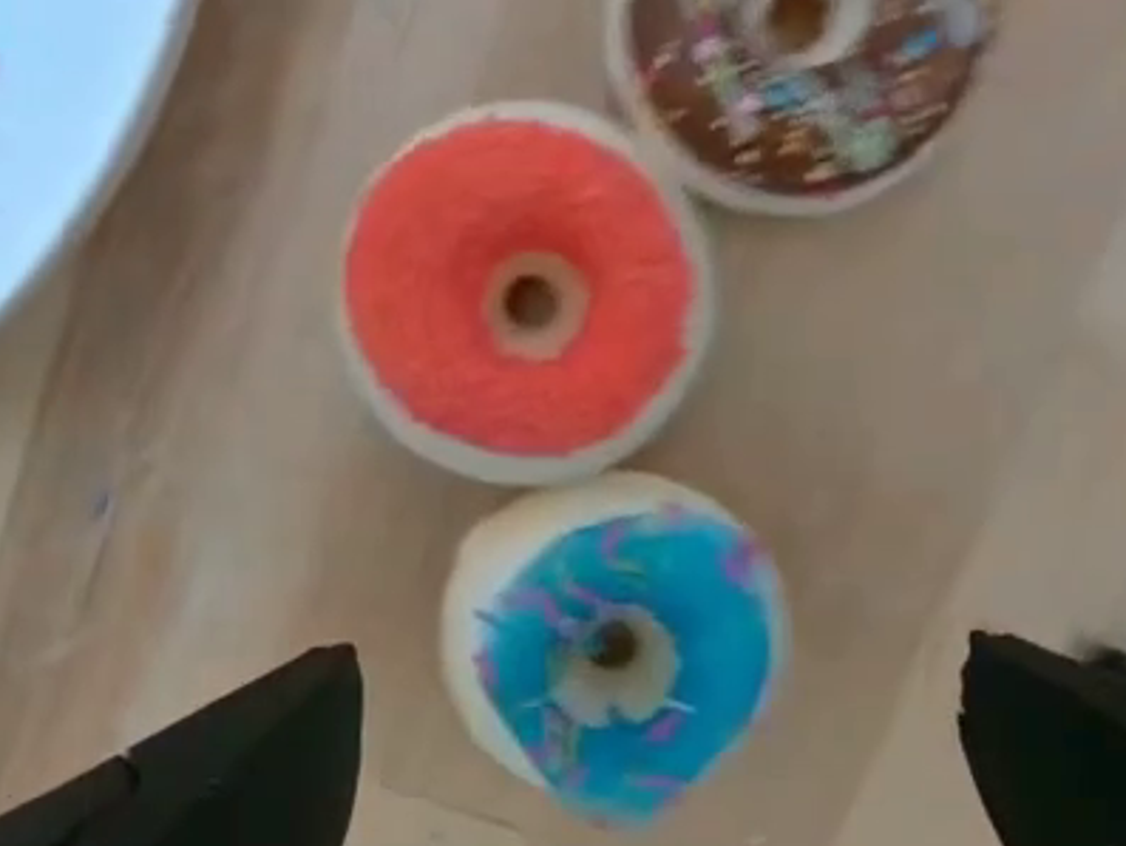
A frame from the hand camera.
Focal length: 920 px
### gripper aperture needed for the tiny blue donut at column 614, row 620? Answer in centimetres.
4.8 cm

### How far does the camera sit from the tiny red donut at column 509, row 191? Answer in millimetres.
111 mm

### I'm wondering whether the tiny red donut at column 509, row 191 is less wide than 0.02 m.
no

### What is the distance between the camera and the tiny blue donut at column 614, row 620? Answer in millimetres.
125 mm

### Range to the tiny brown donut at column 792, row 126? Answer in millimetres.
114 mm

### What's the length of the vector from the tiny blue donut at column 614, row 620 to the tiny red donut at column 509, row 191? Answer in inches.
2.2 in

